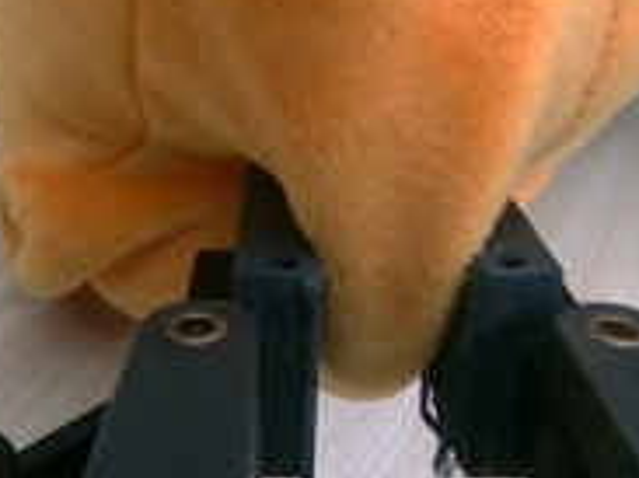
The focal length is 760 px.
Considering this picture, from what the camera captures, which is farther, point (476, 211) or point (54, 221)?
point (54, 221)

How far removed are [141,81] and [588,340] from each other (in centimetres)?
5.5

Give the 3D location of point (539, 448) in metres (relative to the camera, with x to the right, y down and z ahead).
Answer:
(0.022, 0.021, 0.080)

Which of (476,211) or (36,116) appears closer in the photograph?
(476,211)

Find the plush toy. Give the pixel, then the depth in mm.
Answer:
(343,19), 69 mm

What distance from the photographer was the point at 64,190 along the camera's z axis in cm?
10.0

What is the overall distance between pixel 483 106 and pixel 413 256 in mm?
18

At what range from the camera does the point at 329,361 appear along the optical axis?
88 mm

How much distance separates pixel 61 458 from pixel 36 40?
2.01 inches

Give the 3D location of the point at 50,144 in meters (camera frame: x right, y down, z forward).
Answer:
(-0.036, -0.013, 0.101)

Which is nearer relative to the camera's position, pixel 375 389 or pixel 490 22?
pixel 490 22

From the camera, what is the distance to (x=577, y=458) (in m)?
0.072

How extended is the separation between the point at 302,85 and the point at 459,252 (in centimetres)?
2.4

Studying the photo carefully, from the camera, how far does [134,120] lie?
0.302ft

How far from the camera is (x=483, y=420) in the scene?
0.270 feet

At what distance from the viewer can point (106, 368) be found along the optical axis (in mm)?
137

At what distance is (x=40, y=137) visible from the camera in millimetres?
102

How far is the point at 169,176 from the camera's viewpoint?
3.84 inches
